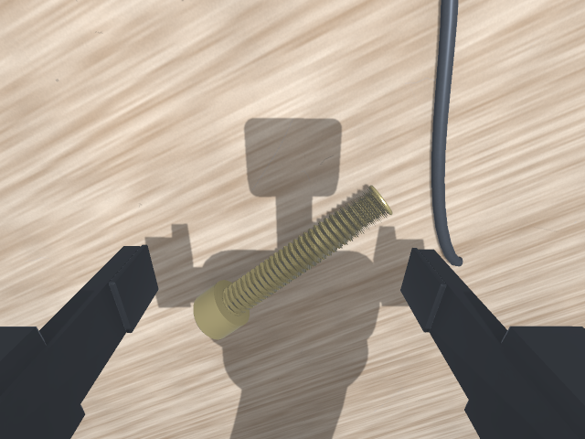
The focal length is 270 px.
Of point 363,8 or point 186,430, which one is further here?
point 186,430

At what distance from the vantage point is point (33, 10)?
91mm

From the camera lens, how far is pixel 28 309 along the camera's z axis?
0.145 m

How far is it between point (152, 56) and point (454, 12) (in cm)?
10.8

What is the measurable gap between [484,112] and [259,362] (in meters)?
0.181

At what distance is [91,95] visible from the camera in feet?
0.336

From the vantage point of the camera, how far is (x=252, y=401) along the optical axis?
0.188 m

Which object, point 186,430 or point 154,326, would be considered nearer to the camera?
point 154,326

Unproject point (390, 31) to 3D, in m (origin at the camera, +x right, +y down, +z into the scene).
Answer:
(0.036, -0.069, 0.098)

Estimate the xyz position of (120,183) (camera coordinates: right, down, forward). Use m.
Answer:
(-0.076, -0.016, 0.118)

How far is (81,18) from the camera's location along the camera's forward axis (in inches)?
3.64

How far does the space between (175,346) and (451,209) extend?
0.567 feet

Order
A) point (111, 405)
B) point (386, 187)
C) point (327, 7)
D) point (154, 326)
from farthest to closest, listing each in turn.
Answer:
1. point (111, 405)
2. point (154, 326)
3. point (386, 187)
4. point (327, 7)

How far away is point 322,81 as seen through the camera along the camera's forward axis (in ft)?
0.341

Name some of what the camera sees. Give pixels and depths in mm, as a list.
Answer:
- bolt (284,266): 117 mm

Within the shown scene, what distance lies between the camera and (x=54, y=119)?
0.105 m

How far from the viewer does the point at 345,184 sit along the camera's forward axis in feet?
0.401

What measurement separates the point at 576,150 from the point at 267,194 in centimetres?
14.1
